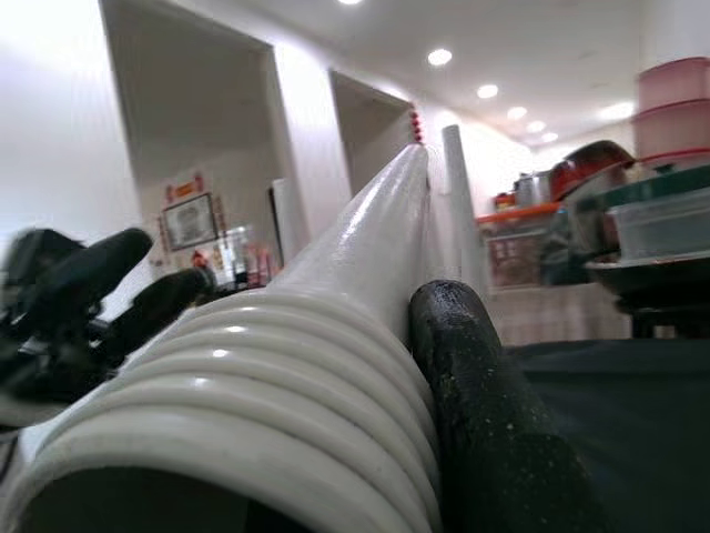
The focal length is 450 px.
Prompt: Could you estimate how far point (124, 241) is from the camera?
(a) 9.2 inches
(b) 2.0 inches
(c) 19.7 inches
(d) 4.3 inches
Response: a

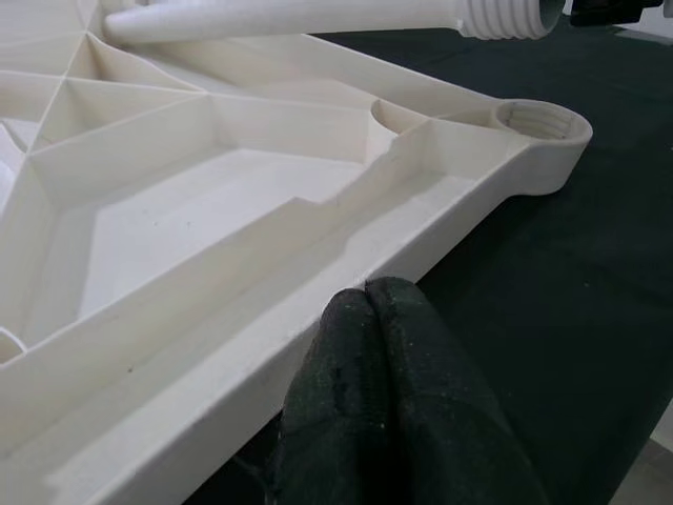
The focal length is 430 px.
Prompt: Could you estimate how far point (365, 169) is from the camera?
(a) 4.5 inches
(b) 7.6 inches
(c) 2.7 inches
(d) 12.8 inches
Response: b

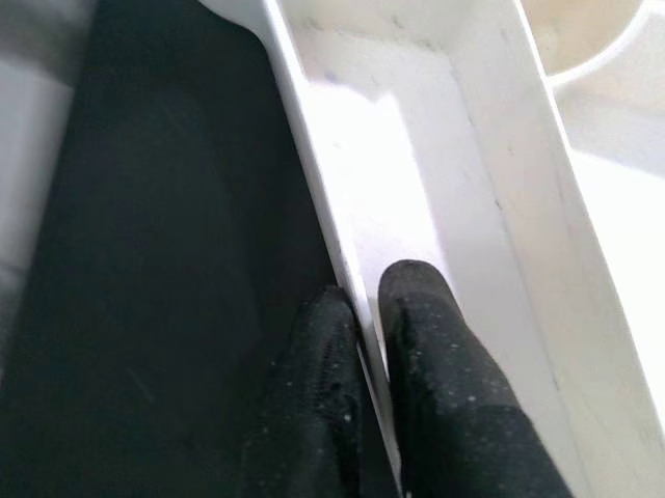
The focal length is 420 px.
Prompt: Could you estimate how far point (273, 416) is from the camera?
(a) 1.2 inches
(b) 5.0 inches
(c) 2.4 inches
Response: c

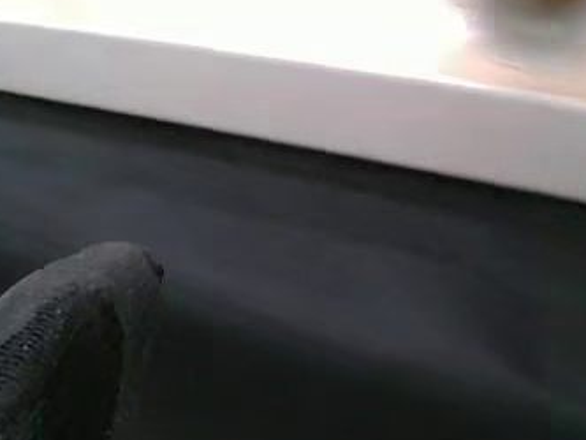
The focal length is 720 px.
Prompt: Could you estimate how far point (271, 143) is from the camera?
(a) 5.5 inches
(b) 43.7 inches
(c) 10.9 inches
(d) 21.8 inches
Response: c

